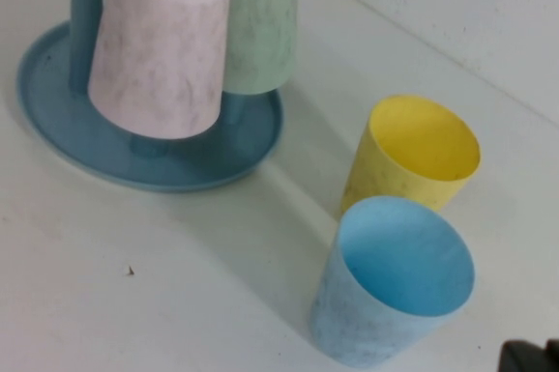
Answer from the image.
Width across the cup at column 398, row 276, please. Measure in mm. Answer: 70 mm.
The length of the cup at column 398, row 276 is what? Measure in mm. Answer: 99 mm.
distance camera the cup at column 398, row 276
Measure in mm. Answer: 353 mm.
